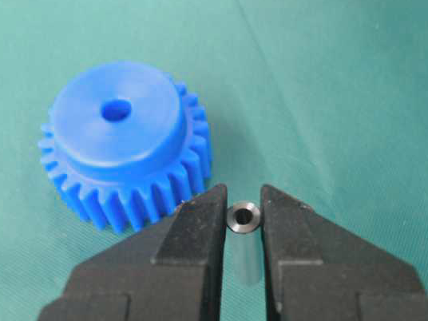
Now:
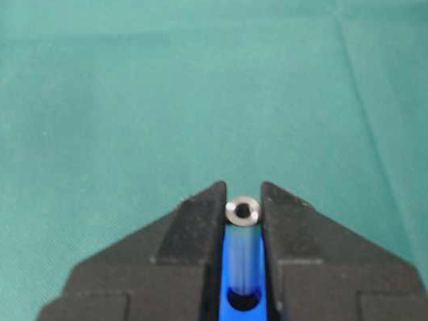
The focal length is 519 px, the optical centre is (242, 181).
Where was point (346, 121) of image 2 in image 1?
[219, 4]
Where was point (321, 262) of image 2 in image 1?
on the gripper
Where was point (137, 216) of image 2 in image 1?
[38, 99]
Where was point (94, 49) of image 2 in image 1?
out of view
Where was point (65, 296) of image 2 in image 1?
on the gripper
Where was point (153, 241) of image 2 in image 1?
on the gripper
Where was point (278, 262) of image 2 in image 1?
on the gripper
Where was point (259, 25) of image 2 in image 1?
out of view
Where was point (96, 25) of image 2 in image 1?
out of view
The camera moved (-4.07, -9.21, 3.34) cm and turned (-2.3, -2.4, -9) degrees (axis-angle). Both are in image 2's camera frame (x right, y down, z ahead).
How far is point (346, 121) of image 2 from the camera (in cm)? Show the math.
Match in image 1: (219, 4)
Lens distortion: small
Without the rotation = (219, 4) rotated by (2.3, 2.4, 9) degrees = (271, -19)
Disparity in y = -19 − 121 = -140 px
Pixels from centre = -19 − 181 = -200 px
Depth = (focal length × move down − pixels from centre × move ahead) / disparity = (519 × (-9.21) − (-200) × 3.34) / (-140) = (-4779.99 − (-668)) / (-140) = -4111.99 / (-140) = 29.4 cm
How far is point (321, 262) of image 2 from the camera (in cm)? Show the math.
Match in image 1: it moves with the camera, so can't triangulate
Depth by eye ≈ 9.8 cm
